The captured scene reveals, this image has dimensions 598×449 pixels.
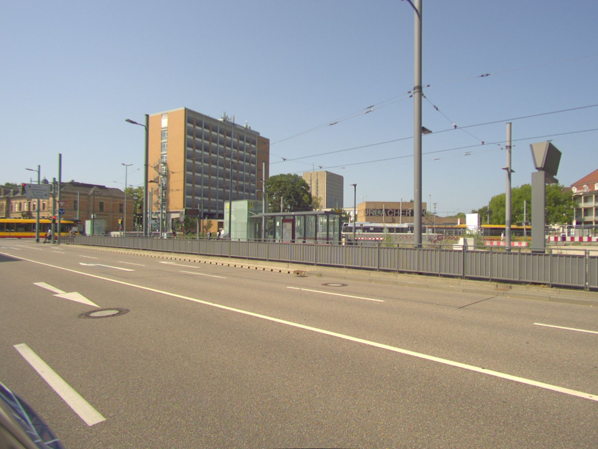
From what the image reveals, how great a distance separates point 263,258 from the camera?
16453mm

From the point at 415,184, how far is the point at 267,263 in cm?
731

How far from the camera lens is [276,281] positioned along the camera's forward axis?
11573 mm

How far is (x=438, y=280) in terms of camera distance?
1066 cm

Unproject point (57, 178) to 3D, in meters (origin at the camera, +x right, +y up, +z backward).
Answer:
(-24.68, 4.57, -39.45)

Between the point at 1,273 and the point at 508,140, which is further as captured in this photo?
the point at 508,140

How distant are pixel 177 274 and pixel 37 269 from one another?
5548mm

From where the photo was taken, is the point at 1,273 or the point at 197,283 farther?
the point at 1,273

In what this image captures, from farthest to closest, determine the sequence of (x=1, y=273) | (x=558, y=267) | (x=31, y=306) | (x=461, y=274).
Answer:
(x=1, y=273), (x=461, y=274), (x=558, y=267), (x=31, y=306)

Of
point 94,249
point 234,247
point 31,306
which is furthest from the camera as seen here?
point 94,249

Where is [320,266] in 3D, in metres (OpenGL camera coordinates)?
(0.81, -1.55, -13.97)

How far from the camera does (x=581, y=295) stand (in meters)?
8.27

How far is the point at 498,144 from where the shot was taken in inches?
703

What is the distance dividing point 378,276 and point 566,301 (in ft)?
17.3

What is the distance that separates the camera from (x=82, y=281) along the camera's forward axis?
1071cm

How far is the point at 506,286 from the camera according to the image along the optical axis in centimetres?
937

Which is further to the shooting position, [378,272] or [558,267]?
[378,272]

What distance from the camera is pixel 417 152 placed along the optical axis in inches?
452

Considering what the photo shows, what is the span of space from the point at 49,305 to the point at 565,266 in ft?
36.8

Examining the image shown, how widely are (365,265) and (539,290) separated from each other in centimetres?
519

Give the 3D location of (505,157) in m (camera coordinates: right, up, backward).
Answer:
(10.81, 3.39, -18.97)

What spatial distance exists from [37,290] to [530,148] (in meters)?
12.8

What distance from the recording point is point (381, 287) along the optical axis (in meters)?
10.5
